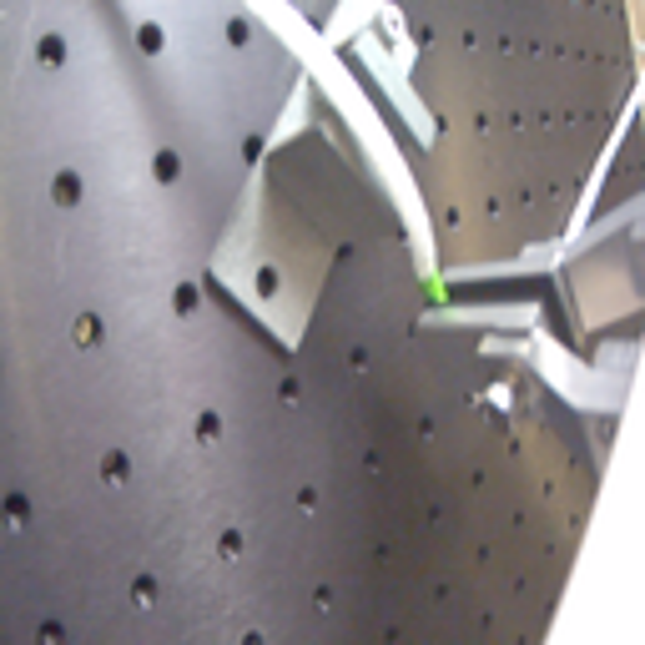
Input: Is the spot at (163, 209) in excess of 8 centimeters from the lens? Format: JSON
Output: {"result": true}
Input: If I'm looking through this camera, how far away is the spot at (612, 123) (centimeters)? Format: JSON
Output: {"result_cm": 27.0}
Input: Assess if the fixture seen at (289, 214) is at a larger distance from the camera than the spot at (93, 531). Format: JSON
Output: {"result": true}
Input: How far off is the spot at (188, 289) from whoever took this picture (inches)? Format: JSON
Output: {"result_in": 5.5}
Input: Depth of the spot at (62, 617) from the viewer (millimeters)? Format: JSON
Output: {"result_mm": 110}
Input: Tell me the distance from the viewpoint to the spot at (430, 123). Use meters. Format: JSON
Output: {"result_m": 0.137}
